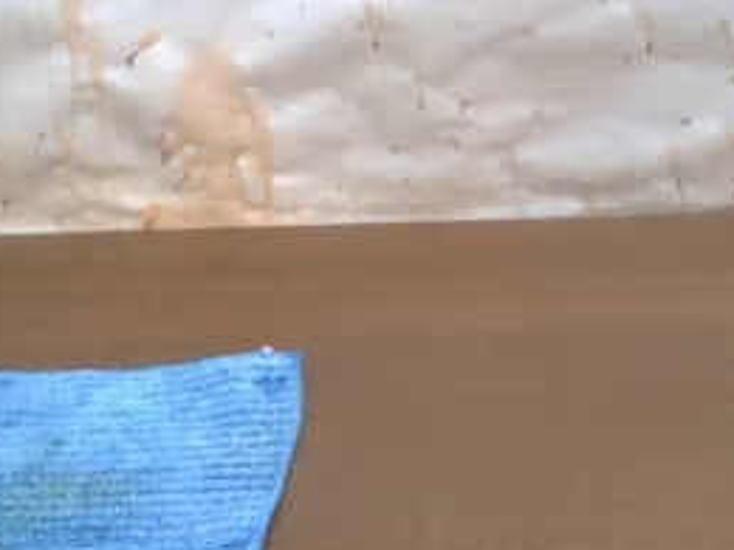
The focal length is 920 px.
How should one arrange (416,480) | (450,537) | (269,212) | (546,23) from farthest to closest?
(269,212) > (546,23) > (416,480) > (450,537)

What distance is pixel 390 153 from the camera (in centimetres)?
61.1

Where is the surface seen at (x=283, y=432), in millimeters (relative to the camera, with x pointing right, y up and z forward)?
(-36, -71, 411)

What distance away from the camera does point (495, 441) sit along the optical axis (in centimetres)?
40.2

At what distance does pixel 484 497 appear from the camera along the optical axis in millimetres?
369

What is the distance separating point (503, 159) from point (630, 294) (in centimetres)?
14.0

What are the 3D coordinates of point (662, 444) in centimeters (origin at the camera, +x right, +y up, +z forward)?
(13.2, -7.5, 39.5)

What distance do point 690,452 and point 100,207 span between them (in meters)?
0.419

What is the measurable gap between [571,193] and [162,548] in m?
0.381

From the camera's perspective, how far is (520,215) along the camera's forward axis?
24.61 inches

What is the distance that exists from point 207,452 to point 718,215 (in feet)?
1.275

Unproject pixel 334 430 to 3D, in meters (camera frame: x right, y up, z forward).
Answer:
(-0.014, -0.071, 0.417)

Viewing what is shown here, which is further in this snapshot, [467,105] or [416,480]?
[467,105]

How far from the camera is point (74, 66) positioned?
0.592 m

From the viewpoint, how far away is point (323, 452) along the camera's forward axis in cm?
40.2

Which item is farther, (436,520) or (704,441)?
(704,441)

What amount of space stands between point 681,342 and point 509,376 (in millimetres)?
97

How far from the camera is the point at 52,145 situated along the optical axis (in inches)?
24.16

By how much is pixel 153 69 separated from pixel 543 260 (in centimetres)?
27.1

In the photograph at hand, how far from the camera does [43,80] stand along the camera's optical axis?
0.596 meters

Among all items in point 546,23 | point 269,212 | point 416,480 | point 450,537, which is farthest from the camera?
point 269,212

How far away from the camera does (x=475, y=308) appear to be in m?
0.512

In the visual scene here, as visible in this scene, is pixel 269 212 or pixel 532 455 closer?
pixel 532 455
